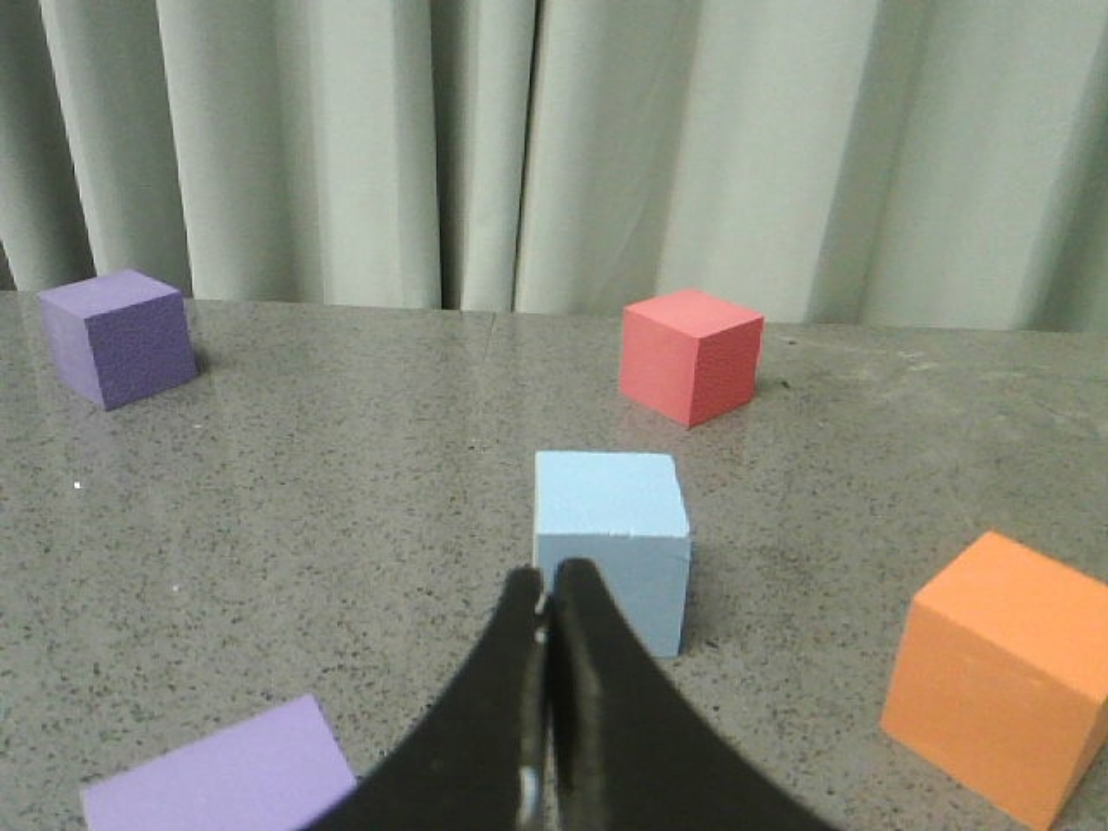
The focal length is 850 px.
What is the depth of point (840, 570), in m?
0.40
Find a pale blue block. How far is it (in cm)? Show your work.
Pixel: (610, 509)
Edges: (534, 552), (689, 555)
Span in pixels = √((689 - 534)² + (555 - 552)²) = 155 px
Actual span ≈ 5.9 cm
Depth = focal length × actual span / span in pixels = 850 × 5.9 / 155 = 32.4 cm
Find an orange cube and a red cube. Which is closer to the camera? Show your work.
Orange cube: at (998, 691), depth ≈ 27.5 cm
Red cube: at (689, 341), depth ≈ 49.0 cm
Compare the depths: 27.5 < 49.0
Closer: orange cube
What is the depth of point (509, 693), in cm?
8.1
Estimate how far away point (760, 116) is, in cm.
61.8
